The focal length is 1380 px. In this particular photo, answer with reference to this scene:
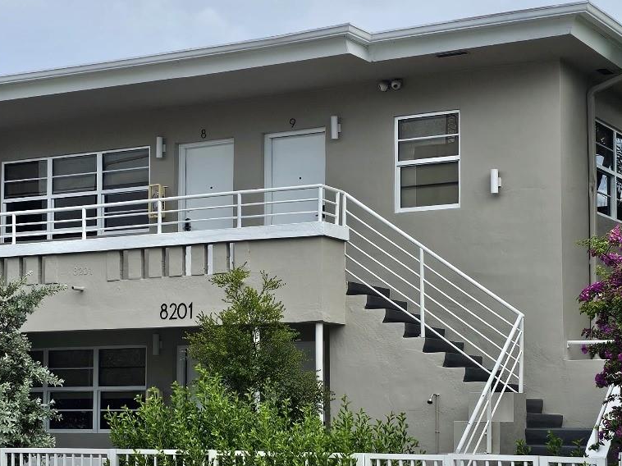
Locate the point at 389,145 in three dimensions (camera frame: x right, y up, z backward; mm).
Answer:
(1132, 1269, -20255)

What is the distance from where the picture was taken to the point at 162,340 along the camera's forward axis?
71.7 ft

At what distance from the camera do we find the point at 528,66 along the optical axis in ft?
63.4

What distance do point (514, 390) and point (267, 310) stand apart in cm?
356

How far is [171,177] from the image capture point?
21880 mm

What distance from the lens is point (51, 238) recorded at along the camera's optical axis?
815 inches

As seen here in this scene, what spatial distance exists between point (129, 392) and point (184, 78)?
538cm

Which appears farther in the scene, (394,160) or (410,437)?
(394,160)

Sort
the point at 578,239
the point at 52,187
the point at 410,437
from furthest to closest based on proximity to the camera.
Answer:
the point at 52,187
the point at 578,239
the point at 410,437

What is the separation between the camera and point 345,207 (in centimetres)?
1898

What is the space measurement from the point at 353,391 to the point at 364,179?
3.87 m

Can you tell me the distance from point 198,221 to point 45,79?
317 centimetres

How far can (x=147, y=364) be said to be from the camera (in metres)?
21.9

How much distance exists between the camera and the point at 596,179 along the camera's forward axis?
66.7ft

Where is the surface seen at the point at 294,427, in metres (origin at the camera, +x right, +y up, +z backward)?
(-0.16, -1.89, -13.35)

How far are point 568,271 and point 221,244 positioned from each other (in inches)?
185

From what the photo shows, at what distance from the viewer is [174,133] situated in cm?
2191

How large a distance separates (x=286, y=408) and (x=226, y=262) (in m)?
4.34

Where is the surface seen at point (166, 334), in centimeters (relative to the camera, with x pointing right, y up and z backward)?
(-230, -161, -2178)

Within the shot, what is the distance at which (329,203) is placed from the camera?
19.9 metres

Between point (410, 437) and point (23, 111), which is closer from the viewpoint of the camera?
point (410, 437)

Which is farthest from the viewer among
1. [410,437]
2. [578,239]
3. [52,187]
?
[52,187]
